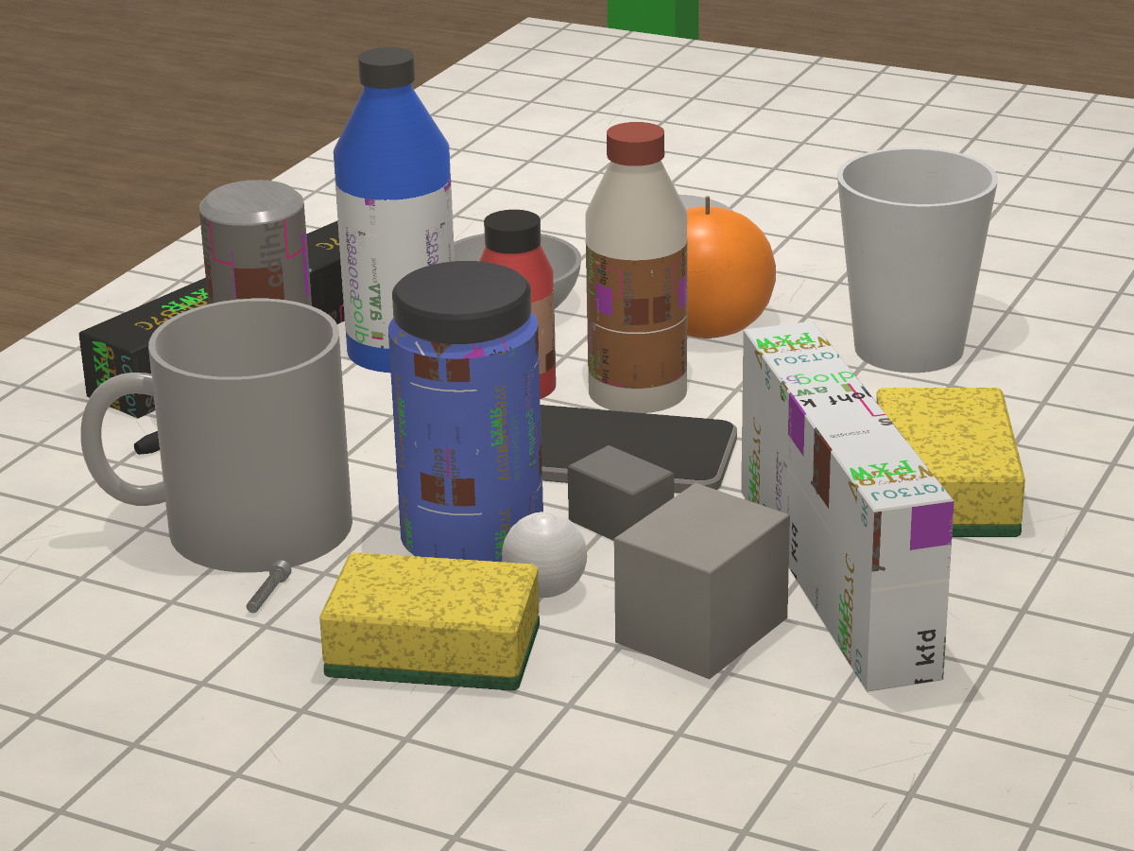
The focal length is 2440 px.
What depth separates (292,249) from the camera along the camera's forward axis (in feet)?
4.053

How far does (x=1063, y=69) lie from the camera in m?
4.238

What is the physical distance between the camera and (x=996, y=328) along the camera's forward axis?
139.5 cm

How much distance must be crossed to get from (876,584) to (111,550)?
0.385m

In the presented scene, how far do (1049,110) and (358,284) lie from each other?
59.9 cm

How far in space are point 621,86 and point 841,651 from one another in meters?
0.763

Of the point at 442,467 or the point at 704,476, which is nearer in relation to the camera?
the point at 442,467

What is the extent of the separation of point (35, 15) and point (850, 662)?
12.547 ft

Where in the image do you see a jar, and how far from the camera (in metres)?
(465,408), 1.119 metres

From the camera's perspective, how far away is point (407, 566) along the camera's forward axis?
1.108 meters

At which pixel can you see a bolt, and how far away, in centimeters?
(269, 584), 114.7 centimeters

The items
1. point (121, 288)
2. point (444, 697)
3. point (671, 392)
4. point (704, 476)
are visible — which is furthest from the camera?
point (121, 288)

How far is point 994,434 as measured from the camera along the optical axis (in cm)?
121.0

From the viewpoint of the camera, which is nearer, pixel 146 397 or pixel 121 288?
pixel 146 397

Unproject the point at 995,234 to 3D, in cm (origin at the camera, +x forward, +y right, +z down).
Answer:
(151.5, 26.6, -11.8)

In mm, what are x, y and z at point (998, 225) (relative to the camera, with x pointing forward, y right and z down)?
(1528, 270, -125)

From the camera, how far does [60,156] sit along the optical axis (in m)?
3.967

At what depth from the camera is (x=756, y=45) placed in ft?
14.387

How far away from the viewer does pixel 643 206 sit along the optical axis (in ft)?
4.139
